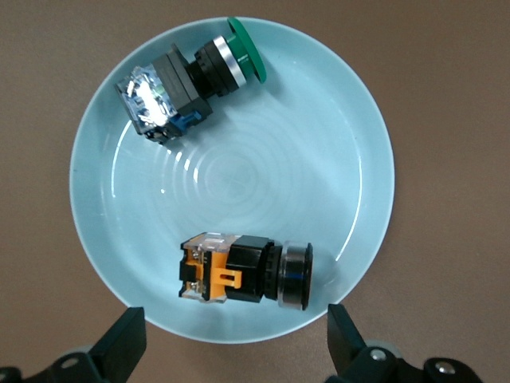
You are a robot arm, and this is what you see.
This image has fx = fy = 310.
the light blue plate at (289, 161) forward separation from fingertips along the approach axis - 2.9 centimeters
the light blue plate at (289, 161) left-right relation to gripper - Right
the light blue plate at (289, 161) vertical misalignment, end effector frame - 8.0 centimeters up
